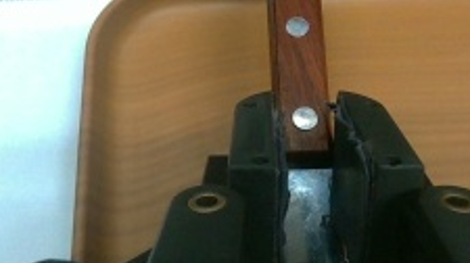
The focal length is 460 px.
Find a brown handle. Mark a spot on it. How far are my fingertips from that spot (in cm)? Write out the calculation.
Where the fingertips would meet: pixel (301, 147), depth ≈ 11.4 cm
Brown handle: pixel (297, 69), depth ≈ 10.0 cm
Forward = object depth - fingertip depth = 10.0 - 11.4 = -1.4 cm
Right of the fingertips ≈ -0.2 cm
Down from the fingertips ≈ -1.8 cm
Total distance = √(forward² + right² + down²) = √((-1.4)² + (-0.2)² + (-1.8)²) = 2.3 cm
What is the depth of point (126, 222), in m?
0.132
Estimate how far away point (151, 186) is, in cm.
13.8
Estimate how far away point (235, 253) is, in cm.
6.2
